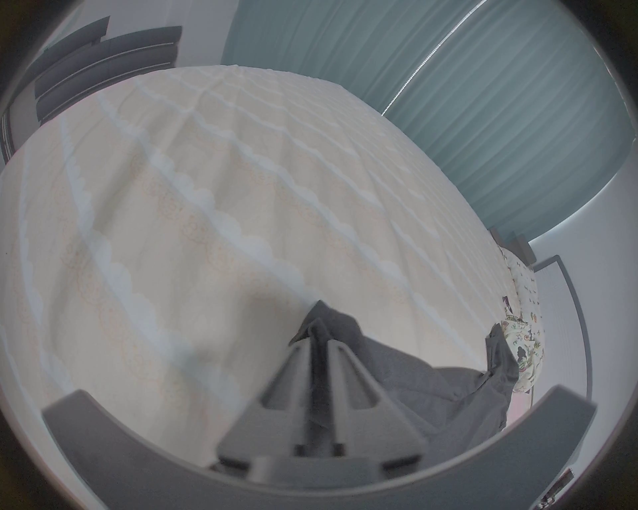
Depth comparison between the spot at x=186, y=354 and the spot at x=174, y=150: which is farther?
spot at x=174, y=150
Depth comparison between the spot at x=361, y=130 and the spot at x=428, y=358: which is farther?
spot at x=361, y=130
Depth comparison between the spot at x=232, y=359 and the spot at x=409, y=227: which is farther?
spot at x=409, y=227
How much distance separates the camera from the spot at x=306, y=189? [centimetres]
16.5
